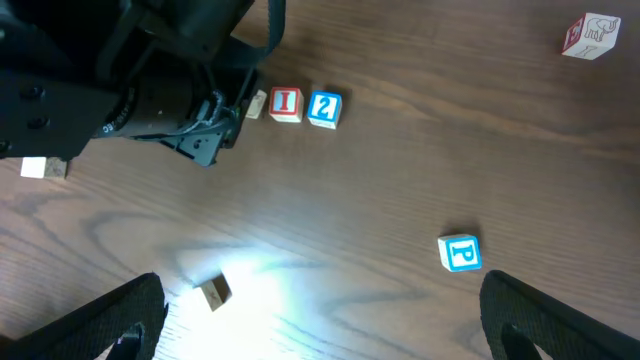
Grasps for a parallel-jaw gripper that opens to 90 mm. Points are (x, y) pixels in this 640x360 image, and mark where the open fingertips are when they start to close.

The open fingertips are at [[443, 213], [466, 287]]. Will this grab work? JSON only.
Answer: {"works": true}

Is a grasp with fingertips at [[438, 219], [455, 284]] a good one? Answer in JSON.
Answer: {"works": true}

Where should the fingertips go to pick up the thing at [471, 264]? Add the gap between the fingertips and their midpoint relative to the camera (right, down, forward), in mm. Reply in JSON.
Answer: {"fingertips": [[429, 253], [482, 246]], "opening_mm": 53, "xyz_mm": [140, 72, 328]}

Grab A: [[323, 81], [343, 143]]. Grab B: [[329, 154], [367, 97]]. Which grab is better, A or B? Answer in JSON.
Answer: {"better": "A", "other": "slips"}

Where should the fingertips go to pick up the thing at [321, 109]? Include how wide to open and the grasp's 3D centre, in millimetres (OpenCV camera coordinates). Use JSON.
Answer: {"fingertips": [[320, 87], [331, 141]], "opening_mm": 62, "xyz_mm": [10, -70, 357]}

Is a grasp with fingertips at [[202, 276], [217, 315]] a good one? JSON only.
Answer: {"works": true}

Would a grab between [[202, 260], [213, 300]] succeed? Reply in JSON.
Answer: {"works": false, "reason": "finger_hits_object"}

